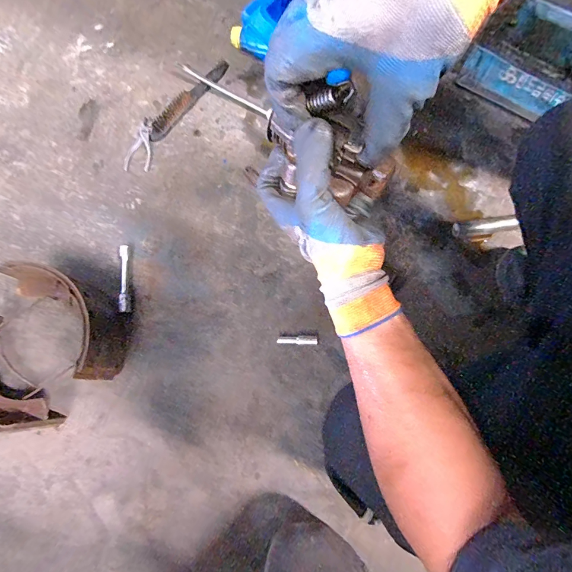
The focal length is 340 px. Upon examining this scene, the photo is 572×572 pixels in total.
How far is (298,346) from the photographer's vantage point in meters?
0.671

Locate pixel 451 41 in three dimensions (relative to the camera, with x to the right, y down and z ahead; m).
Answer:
(0.091, -0.134, 0.184)

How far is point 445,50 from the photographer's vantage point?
0.186m

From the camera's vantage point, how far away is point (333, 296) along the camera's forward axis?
0.278 meters

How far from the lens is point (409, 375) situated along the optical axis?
0.260m

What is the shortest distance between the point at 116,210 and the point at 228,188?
0.854ft

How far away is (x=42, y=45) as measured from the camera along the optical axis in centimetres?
95.2

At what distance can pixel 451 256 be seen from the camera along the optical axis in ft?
2.330

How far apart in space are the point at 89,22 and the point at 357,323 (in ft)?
3.945

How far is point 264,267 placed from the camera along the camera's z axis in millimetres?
723

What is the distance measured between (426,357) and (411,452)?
0.074 meters

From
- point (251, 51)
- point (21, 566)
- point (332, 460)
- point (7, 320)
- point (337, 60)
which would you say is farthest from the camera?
point (251, 51)

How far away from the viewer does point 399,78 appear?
196 millimetres

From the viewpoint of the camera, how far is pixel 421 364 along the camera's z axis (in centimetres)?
27.0

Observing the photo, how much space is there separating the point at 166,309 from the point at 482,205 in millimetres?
724

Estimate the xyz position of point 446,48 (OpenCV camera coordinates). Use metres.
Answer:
(0.089, -0.132, 0.186)

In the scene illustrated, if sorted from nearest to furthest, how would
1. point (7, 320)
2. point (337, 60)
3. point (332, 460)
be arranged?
point (337, 60), point (332, 460), point (7, 320)

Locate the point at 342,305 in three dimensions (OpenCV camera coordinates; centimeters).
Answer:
(4.6, 1.6, 27.2)

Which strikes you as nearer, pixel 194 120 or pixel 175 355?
pixel 175 355

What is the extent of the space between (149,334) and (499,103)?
94.9 centimetres

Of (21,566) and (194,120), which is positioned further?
(194,120)

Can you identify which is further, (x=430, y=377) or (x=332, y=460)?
(x=332, y=460)

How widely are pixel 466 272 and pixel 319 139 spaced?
1.908 ft
